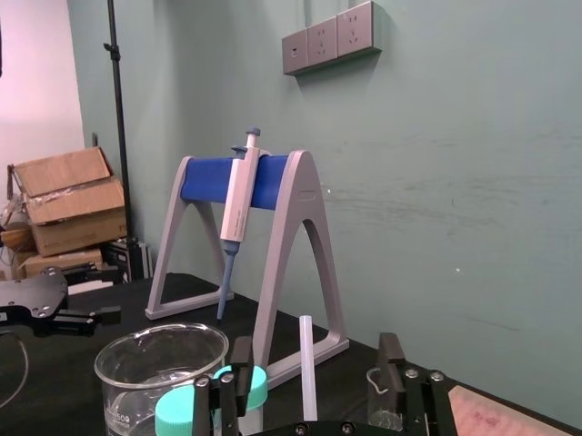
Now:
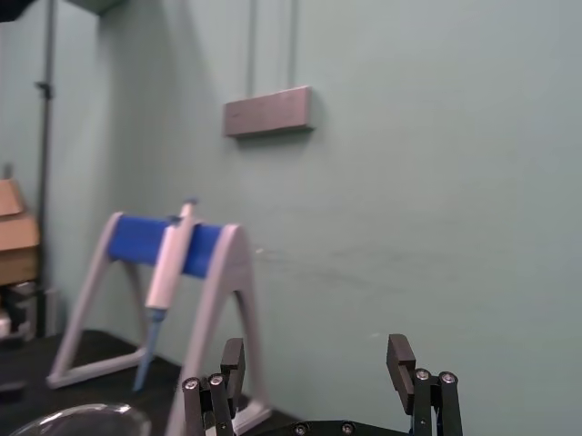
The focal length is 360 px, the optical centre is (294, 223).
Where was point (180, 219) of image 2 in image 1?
[245, 150]
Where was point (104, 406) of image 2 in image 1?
[188, 324]
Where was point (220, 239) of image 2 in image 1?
[286, 166]
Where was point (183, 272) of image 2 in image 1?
[252, 204]
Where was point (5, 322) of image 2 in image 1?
hidden
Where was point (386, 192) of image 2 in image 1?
[467, 111]
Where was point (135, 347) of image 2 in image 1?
[216, 287]
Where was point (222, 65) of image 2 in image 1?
out of view
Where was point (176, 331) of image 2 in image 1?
[254, 276]
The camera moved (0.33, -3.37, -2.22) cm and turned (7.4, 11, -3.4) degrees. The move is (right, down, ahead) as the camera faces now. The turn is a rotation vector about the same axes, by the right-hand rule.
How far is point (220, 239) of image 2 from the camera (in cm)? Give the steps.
In image 1: (286, 166)
Lens distortion: small
Without the rotation = (286, 166) rotated by (-7.4, -11, 3.4) degrees = (218, 210)
Disparity in y = 210 − 239 = -29 px
Pixels from centre = 210 − 223 = -13 px
Depth = (focal length × move down − pixels from centre × move ahead) / disparity = (360 × (-3.37) − (-13) × (-2.22)) / (-29) = (-1213.2 − 28.86) / (-29) = -1242.06 / (-29) = 42.8 cm
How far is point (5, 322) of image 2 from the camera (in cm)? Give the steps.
In image 1: hidden, so can't triangulate
Estimated depth ≈ 146.1 cm
